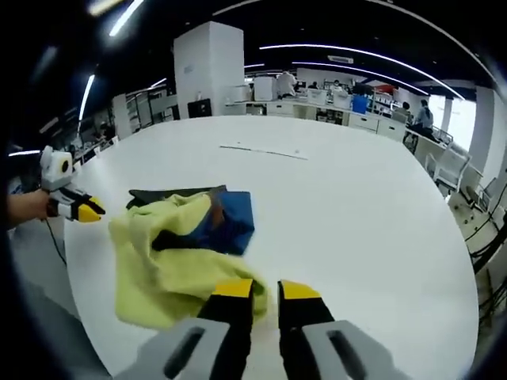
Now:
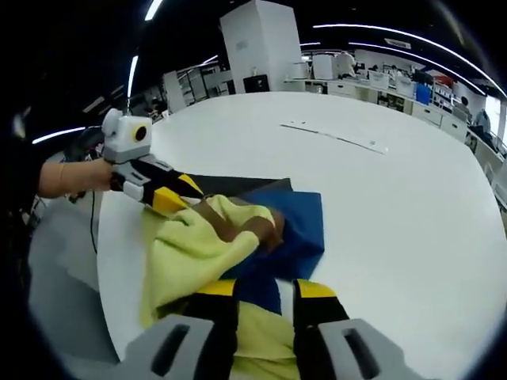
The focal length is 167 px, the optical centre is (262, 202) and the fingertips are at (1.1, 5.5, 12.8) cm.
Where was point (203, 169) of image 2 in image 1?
[152, 186]
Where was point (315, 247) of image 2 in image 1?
[247, 226]
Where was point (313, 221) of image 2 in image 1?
[244, 211]
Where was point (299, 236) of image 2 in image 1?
[233, 220]
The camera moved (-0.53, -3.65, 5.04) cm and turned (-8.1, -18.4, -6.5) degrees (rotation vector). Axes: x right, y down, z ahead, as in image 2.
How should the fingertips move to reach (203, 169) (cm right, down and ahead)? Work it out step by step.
Match in image 1: (152, 186)
Lens distortion: too large to triangulate
Estimated depth ≈ 32.2 cm
Right of the camera ≈ -12.0 cm
Down from the camera ≈ -6.7 cm
From the fingertips = (right, down, depth) − fingertips = (-12.0, -6.7, 32.2) − (1.1, 5.5, 12.8) = (-13.1, -12.2, 19.4) cm
Would closing now pinch that exact spot? no
